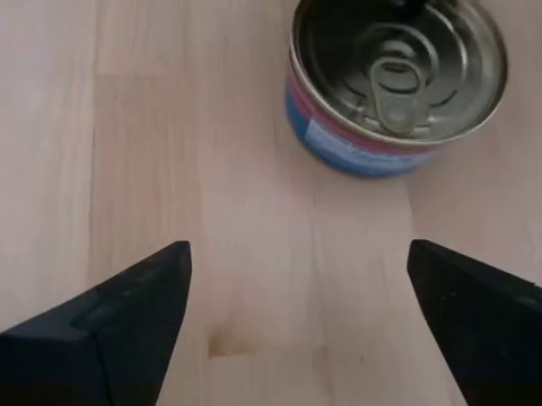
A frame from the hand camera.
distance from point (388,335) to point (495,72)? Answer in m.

Roughly 0.112 m

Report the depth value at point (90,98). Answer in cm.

Roughly 16.7 cm

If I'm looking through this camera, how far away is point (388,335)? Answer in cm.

Roughly 14.7 cm

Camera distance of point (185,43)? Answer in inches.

Roughly 7.1 in

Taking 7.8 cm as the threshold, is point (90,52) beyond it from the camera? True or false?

True

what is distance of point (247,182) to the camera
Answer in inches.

Roughly 6.4 in

